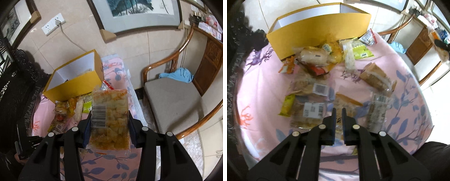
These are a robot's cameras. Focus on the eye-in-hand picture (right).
[request] Judge whether point column 306, row 23 lies more than 100 millimeters away from the camera.
[reply] yes
[request] What's the distance to the open yellow box @ column 319, row 30 from the camera position in mm? Roughly is fine.
[reply] 196 millimeters
[request] Is point column 377, row 153 further back in the scene than the barcoded packet @ column 312, row 111?
[reply] no
[request] Give the depth of point column 330, row 129 relative to the camera. In mm, please. Roughly is fine.
[reply] 77 millimeters
[request] Compute the depth of point column 379, row 100 in camera coordinates. In mm, please. Roughly is fine.
[reply] 183 millimeters
